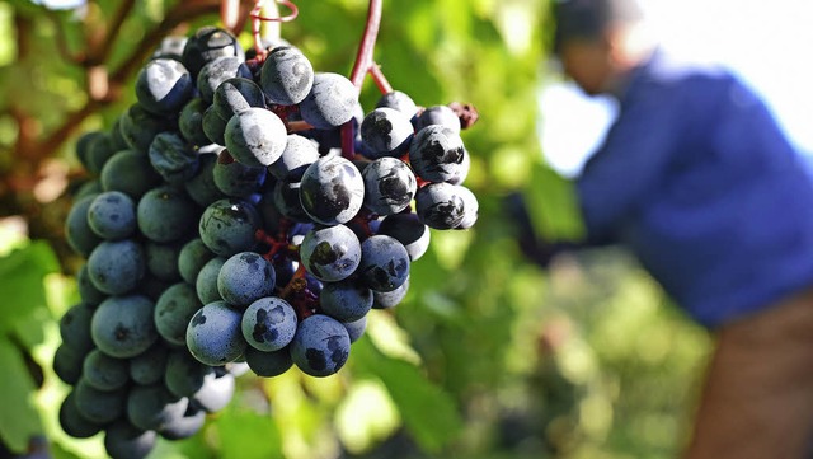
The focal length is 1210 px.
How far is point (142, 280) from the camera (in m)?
0.32
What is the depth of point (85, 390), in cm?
32.0
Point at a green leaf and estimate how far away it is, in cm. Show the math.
Location: (413, 397)
Endpoints: (358, 341), (452, 439)
Apparent size = √((452 − 358)² + (439 − 341)²) = 136 px
Real size ≈ 4.7 cm
Depth = focal length × real size / apparent size = 1210 × 4.7 / 136 = 41.8 cm
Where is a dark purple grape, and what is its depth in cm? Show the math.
Location: (332, 191)
Endpoints: (328, 224), (335, 157)
Apparent size = √((335 − 328)² + (224 − 157)²) = 67 px
Real size ≈ 1.6 cm
Depth = focal length × real size / apparent size = 1210 × 1.6 / 67 = 28.9 cm
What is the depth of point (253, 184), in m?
0.30
